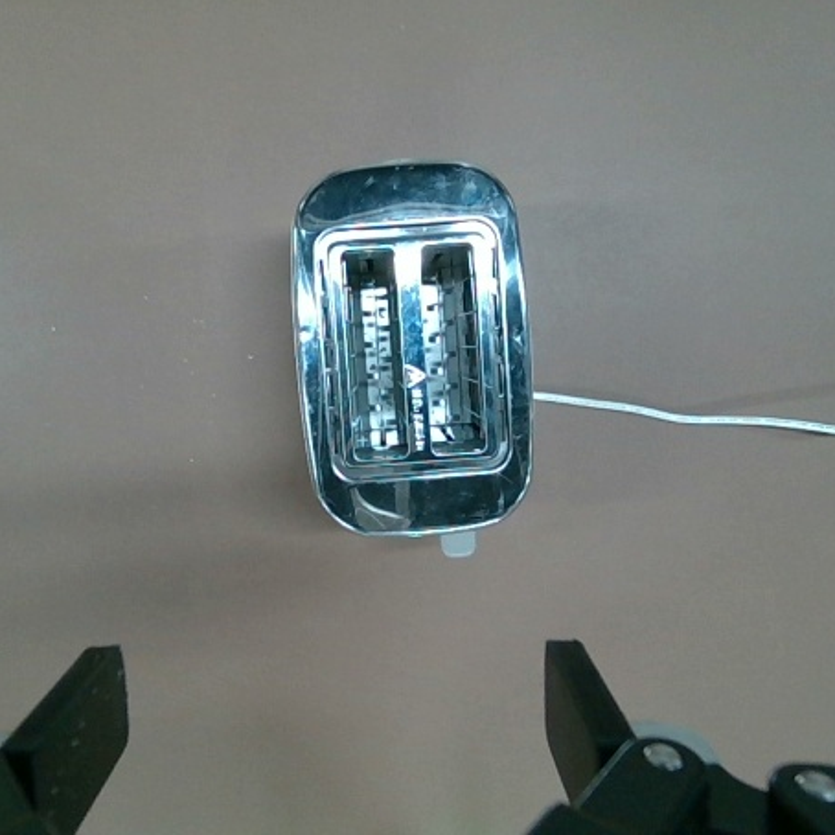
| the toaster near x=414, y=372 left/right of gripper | right |
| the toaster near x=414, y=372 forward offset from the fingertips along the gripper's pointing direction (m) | 0.32 |
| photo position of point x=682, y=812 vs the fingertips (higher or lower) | lower |
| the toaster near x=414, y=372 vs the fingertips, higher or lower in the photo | higher |
